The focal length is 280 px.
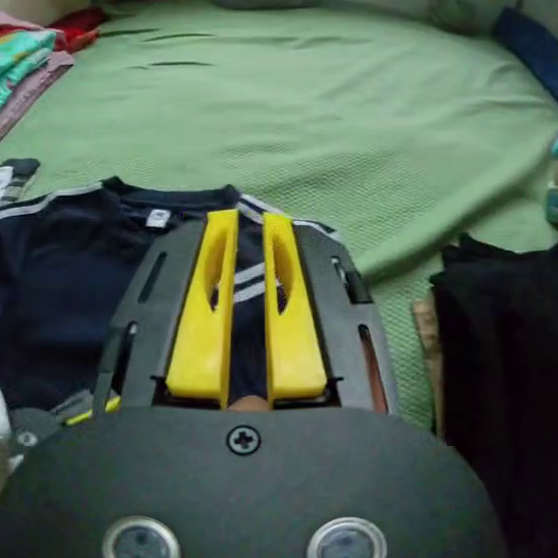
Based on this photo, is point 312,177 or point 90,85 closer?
point 312,177

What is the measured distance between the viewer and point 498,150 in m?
0.430

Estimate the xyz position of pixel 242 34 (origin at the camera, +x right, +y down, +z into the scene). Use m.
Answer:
(-0.094, -0.703, 0.619)

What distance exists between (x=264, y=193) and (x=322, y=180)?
0.086 metres

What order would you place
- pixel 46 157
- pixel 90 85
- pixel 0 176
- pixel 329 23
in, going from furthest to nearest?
pixel 329 23 > pixel 90 85 > pixel 46 157 > pixel 0 176

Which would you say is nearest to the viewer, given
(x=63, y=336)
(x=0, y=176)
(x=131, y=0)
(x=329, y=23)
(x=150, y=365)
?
(x=150, y=365)

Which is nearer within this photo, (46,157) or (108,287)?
(108,287)

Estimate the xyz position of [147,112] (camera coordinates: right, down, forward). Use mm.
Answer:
(-256, -315, 447)

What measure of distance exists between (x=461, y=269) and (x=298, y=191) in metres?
0.227

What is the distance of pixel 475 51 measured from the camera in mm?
650

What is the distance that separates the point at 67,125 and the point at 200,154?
0.357 m

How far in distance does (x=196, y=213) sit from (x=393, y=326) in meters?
0.278

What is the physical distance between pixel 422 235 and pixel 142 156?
43.1 cm

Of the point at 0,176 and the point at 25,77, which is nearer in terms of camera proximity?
the point at 0,176

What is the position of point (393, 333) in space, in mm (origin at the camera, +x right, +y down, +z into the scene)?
(126, 63, 303)

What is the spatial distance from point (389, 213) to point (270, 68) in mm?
454

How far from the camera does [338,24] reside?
67.4 centimetres

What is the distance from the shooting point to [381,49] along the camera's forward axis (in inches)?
23.65

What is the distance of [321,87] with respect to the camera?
499 millimetres

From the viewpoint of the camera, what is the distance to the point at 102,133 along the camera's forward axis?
0.422 meters

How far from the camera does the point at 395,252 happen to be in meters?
0.320

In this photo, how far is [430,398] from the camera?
0.276 m

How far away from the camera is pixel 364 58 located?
1.874ft
